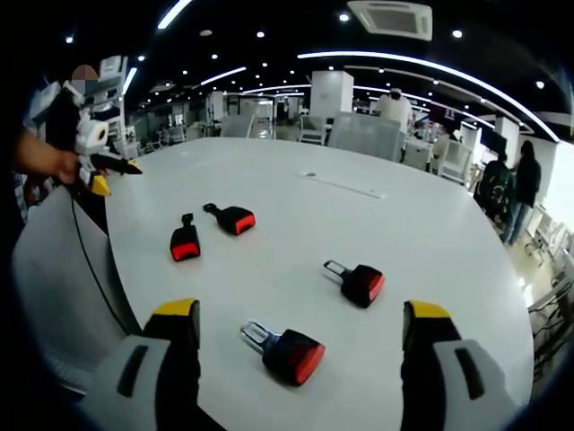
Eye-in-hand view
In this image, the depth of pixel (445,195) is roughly 23.7 in.
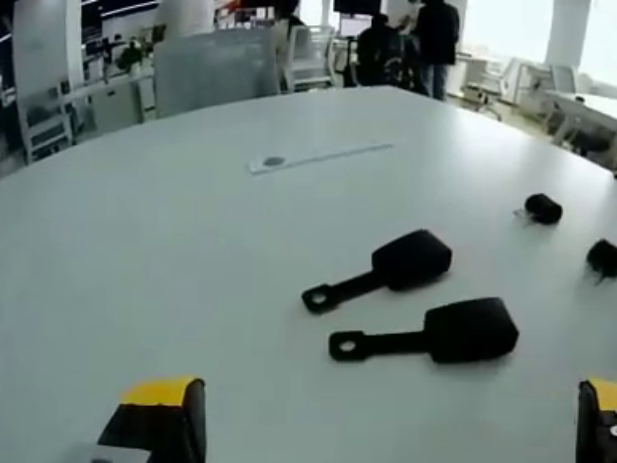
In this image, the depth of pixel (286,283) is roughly 13.3 in.
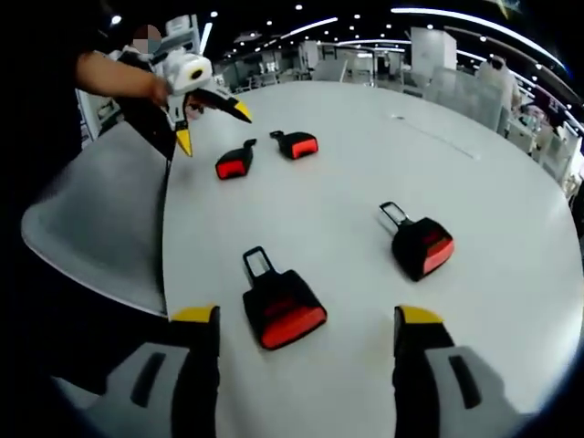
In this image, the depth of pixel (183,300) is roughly 5.9 in.
